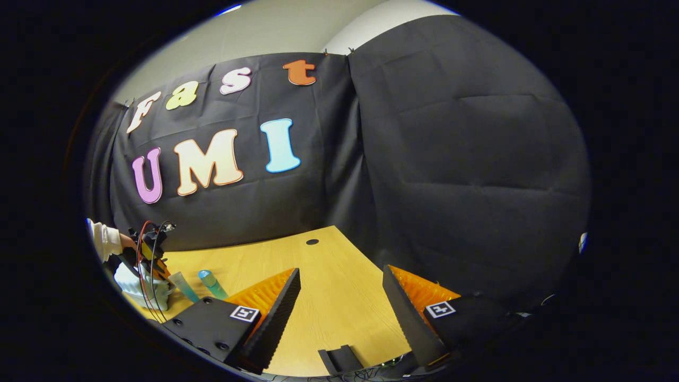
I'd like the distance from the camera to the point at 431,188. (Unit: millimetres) 714 mm
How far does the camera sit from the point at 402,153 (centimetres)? 83.2 cm
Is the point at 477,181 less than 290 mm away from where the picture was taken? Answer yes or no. No
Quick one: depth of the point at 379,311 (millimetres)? 307 mm
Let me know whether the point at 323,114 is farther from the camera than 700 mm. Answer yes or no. Yes
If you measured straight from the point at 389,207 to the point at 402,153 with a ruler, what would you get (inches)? 14.6 in
